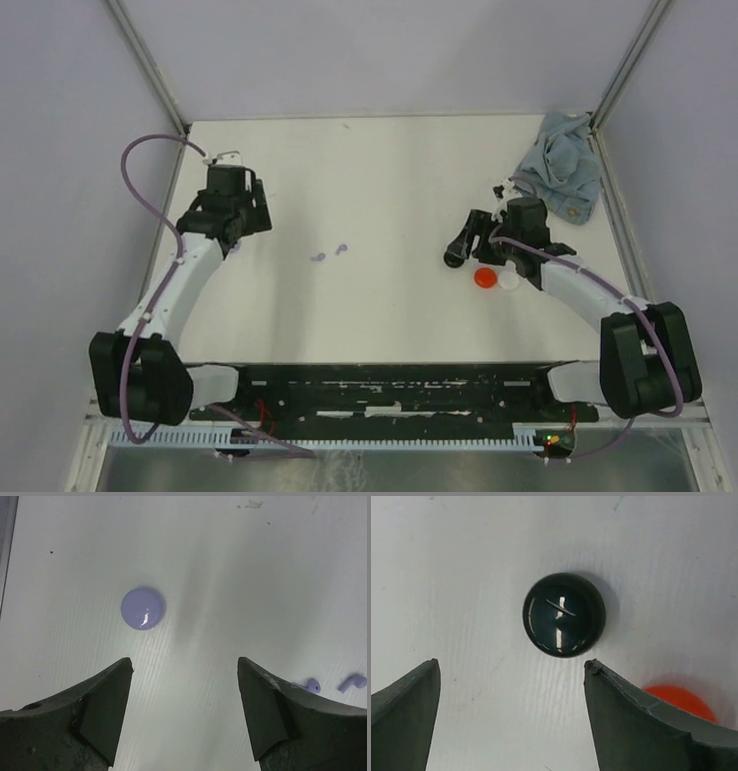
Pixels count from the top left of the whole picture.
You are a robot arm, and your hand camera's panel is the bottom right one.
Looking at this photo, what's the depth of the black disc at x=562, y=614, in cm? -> Looks like 19.3 centimetres.
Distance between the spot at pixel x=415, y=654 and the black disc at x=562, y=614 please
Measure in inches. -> Close to 5.6 inches.
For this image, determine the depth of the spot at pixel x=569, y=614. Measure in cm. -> It's about 19.1 centimetres away.
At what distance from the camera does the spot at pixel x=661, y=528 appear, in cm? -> 18.3 centimetres, roughly.
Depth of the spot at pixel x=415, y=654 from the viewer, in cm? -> The camera is 27.1 centimetres from the spot at pixel x=415, y=654.
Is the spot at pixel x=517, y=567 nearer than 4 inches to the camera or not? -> no
